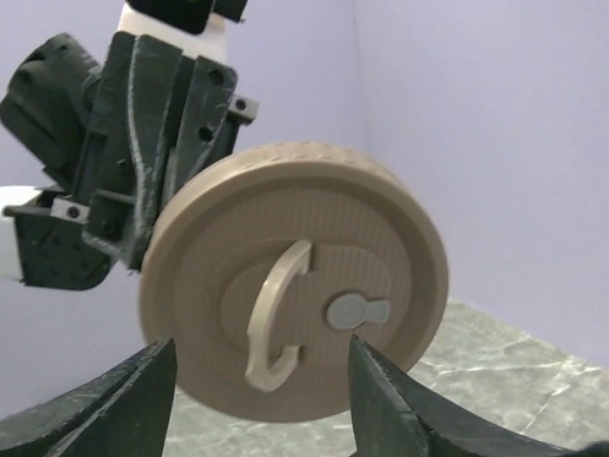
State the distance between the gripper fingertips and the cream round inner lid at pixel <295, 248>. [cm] about 3.9 centimetres
